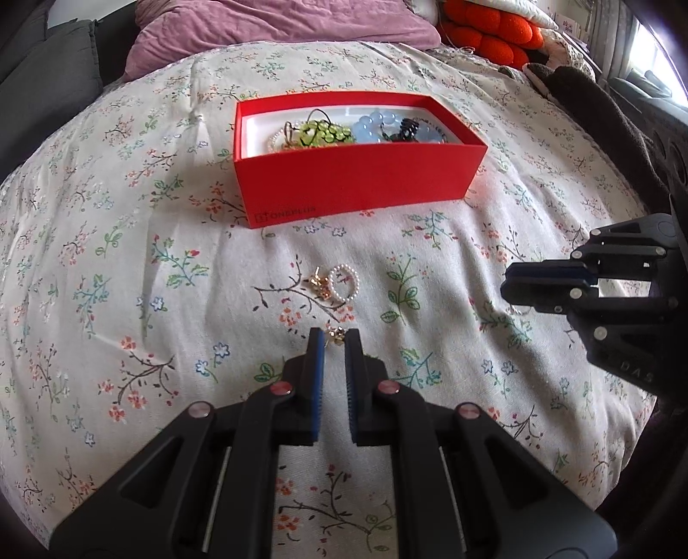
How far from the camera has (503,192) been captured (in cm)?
20.5

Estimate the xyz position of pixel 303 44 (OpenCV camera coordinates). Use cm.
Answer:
(-5.3, -41.4, 35.0)

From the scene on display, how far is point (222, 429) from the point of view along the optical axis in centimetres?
6.3

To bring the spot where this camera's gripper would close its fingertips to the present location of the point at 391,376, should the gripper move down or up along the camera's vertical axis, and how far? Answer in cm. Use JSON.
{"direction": "down", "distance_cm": 2.0}

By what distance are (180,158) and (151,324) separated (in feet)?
0.539

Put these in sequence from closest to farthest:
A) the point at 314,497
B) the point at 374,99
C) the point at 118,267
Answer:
the point at 314,497
the point at 118,267
the point at 374,99

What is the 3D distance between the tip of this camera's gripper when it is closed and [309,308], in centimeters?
2.3

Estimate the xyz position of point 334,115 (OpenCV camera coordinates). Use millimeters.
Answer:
(2, -129, 194)

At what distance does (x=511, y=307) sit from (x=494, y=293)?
17mm

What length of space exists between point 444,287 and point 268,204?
0.123 metres

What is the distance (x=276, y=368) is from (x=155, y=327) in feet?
0.248

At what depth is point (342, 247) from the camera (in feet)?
0.546

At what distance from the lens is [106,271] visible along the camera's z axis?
0.140 meters

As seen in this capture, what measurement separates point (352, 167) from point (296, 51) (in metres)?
0.339

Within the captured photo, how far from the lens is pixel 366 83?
30.6 cm

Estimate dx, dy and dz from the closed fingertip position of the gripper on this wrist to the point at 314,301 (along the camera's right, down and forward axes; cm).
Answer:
(-1.0, -1.8, 1.6)

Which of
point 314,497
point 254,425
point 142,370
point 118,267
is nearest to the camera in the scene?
point 254,425

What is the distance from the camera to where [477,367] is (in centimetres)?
13.0

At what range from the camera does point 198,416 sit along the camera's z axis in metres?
0.062

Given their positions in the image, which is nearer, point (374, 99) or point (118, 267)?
point (118, 267)

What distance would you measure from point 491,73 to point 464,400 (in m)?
0.632

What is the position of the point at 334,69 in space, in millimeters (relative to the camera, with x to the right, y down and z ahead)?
(3, -296, 308)

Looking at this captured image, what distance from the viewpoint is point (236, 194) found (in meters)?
0.191

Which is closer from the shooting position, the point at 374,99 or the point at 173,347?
the point at 173,347

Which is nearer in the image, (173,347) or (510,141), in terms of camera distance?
(173,347)

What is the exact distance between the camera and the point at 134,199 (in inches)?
6.97

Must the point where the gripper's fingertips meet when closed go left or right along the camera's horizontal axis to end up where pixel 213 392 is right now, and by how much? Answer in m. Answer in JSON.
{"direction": "left", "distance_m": 0.061}
